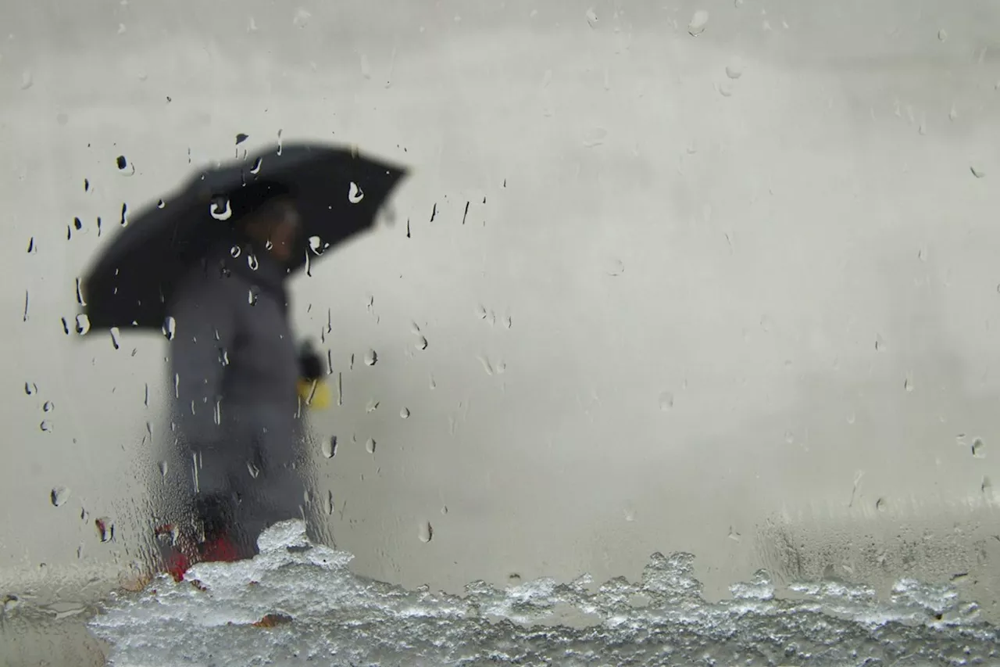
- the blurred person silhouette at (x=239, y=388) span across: 0.5 metres.
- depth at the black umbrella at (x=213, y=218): 3.4 metres.
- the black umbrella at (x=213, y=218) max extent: 1.1 metres.
